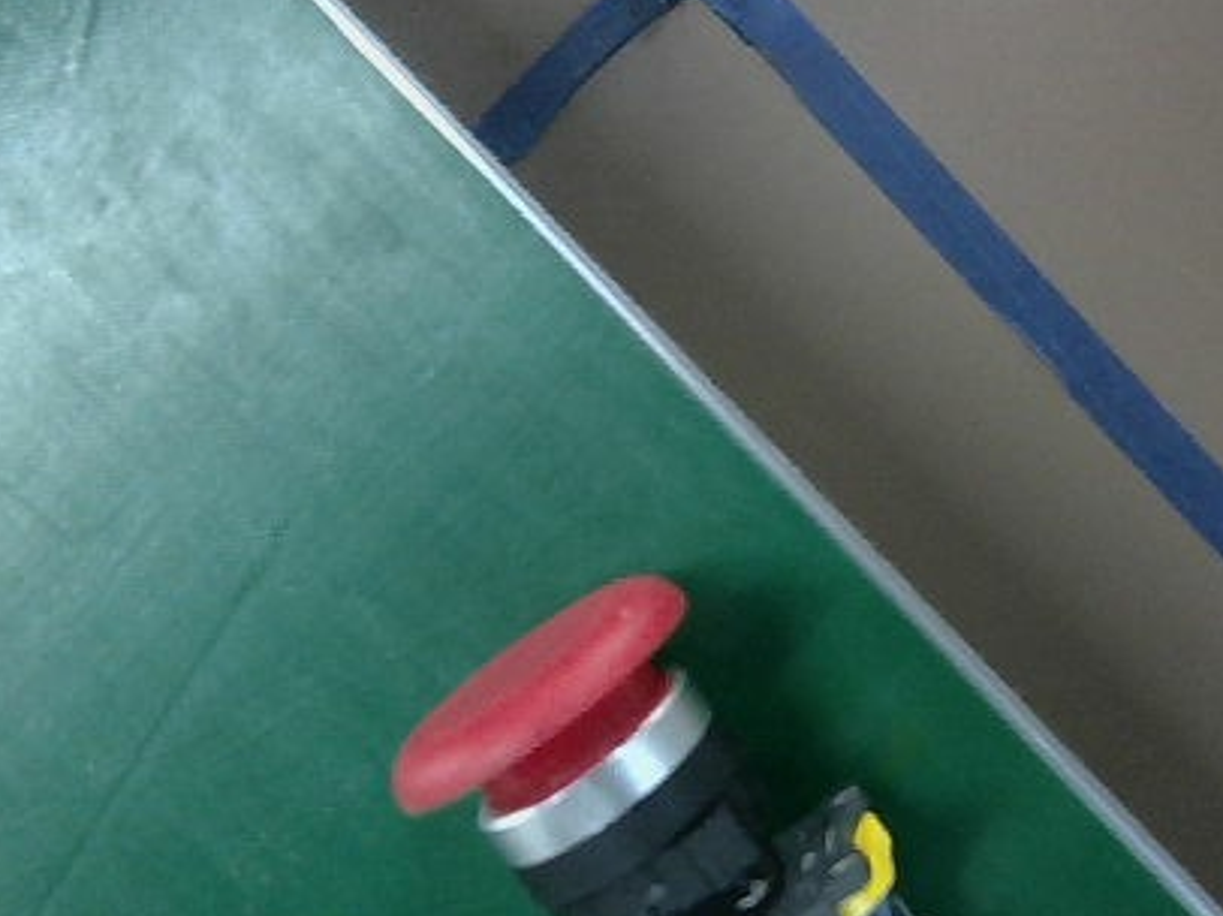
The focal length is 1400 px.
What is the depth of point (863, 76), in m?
0.229
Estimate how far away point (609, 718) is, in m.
0.157
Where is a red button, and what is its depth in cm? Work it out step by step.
Position in the image: (540, 715)
Endpoints: (410, 812), (685, 606)
Size in the image = √((685 − 410)² + (812 − 606)²) = 344 px
Real size ≈ 3.9 cm
Depth = focal length × real size / size in the image = 1400 × 3.9 / 344 = 15.9 cm
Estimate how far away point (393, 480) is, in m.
0.174
